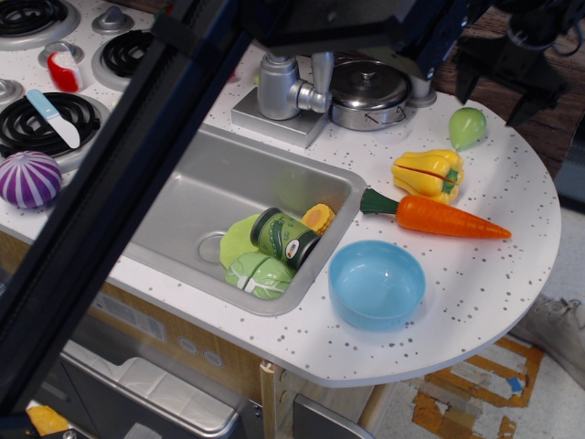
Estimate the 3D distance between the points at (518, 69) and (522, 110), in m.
0.048
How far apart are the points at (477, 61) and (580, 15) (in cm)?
10.2
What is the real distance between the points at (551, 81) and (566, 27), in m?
0.067
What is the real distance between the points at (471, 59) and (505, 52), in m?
0.040
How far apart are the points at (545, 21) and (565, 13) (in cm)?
1.6
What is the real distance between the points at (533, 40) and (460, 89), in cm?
9.7
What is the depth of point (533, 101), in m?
0.491
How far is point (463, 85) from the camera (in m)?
0.520
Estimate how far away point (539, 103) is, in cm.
48.9
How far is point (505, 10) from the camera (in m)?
0.346
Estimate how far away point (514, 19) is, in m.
0.446
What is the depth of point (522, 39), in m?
0.439
